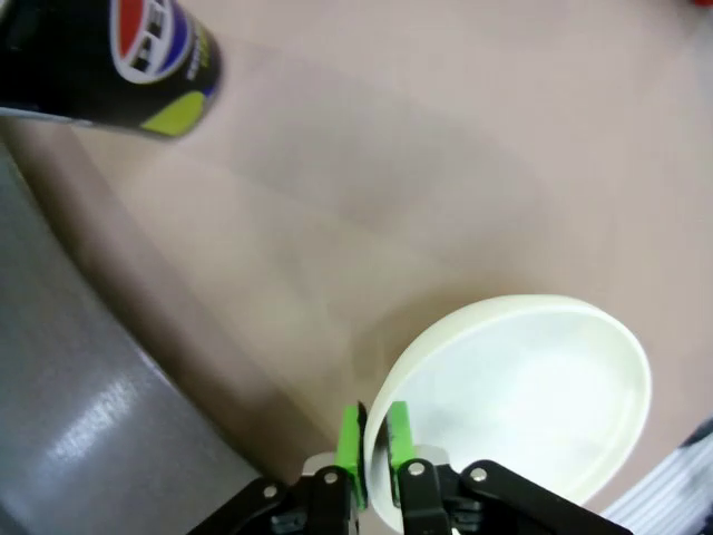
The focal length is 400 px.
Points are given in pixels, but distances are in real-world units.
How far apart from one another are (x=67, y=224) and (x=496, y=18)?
202mm

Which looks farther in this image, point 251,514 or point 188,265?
point 188,265

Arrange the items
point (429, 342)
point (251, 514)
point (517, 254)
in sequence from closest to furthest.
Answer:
point (251, 514) < point (429, 342) < point (517, 254)

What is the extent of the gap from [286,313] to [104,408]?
0.327 feet

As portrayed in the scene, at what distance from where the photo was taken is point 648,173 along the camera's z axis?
0.165 meters

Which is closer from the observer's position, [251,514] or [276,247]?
[251,514]

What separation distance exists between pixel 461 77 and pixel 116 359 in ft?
0.615

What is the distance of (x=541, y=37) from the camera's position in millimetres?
144

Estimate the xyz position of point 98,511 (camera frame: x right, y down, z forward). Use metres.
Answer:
(-0.140, 0.132, 0.169)

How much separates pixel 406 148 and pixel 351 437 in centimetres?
10.7

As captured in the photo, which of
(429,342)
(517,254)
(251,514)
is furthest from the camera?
(517,254)

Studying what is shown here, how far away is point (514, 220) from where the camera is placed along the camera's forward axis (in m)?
0.163

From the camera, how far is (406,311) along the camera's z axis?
6.56 inches

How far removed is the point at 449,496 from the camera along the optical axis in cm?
8.8

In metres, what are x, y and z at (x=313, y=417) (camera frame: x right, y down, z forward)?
(-0.015, 0.063, 0.172)

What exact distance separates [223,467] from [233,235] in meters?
0.109

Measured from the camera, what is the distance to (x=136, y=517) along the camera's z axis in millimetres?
172

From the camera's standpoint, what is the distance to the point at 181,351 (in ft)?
0.521

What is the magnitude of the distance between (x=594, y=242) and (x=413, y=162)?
3.89 inches

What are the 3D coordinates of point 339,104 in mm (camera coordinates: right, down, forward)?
(-3, -65, 144)

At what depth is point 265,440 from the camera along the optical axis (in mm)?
173

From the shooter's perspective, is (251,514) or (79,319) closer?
(251,514)

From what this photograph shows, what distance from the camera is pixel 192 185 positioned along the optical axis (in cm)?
14.5
